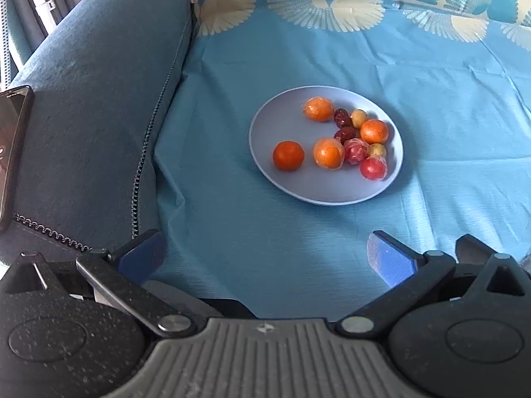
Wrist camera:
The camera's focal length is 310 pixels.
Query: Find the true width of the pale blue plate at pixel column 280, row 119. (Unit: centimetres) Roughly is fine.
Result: ~20 centimetres
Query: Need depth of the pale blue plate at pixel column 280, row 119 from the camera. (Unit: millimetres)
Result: ~420 millimetres
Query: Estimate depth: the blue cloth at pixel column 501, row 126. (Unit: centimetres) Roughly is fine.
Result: ~42 centimetres
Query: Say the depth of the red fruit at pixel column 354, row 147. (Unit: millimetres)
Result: ~369 millimetres
